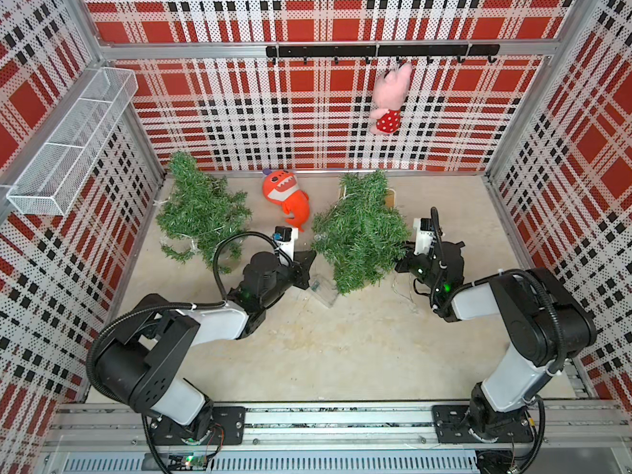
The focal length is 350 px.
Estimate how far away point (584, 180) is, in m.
0.863
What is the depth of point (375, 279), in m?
0.796
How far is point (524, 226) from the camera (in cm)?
110.2
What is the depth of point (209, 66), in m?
0.968
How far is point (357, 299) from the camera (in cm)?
94.0
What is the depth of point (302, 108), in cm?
109.1
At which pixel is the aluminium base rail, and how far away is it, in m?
(580, 447), 0.758 m
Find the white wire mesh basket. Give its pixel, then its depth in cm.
(107, 94), 90.0 cm
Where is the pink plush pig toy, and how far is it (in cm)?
(389, 98), 95.3 cm
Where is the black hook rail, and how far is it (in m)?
(459, 50), 0.900 m
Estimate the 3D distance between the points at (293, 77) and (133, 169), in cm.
59.0
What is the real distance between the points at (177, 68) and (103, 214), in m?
0.447
